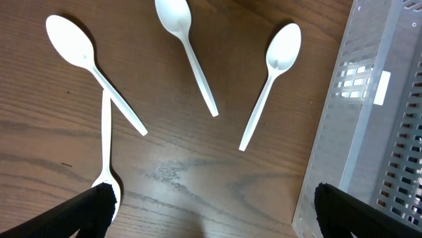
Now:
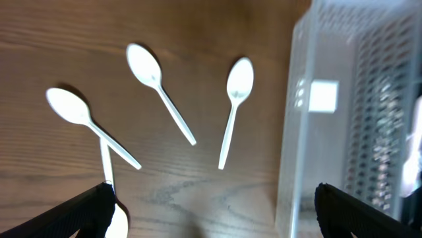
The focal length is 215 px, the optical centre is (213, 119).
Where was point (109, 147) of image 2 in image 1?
[112, 102]
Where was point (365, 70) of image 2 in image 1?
out of view
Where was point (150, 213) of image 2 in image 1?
[148, 190]
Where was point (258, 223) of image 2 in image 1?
[272, 221]
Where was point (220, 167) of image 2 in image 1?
[241, 149]
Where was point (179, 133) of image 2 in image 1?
[199, 100]
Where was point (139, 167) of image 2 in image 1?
[145, 133]
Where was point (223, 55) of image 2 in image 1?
[267, 15]
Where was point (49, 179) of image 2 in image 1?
[32, 130]
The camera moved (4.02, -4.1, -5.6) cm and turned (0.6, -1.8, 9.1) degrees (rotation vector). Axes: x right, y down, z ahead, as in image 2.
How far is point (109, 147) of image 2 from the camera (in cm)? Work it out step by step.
Match in image 1: (112, 102)
Lens distortion: small
Without the rotation = (112, 102) rotated by (-0.6, 1.8, -9.1) degrees = (119, 120)
Disparity in y = 120 − 147 = -27 px
Pixels from centre = 120 − 119 = 1 px
Depth = (focal length × move down − pixels from centre × move ahead) / disparity = (215 × (-4.1) − 1 × (-5.6)) / (-27) = (-881.5 − (-5.6)) / (-27) = -875.9 / (-27) = 32.4 cm
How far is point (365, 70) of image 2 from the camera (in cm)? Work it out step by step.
Match in image 1: out of view, so can't triangulate
Depth by eye ≈ 31.1 cm
